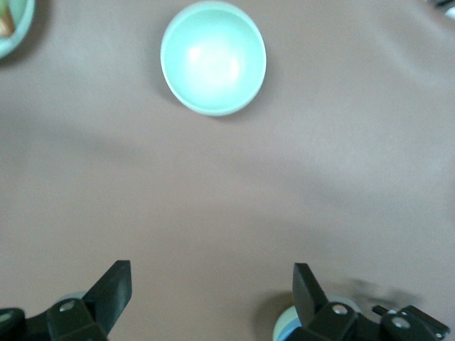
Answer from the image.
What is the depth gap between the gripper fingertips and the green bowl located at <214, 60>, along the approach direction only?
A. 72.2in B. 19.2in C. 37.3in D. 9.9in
D
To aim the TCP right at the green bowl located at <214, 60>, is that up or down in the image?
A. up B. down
A
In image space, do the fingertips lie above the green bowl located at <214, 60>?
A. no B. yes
A
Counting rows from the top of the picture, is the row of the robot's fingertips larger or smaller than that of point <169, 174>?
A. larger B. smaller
A
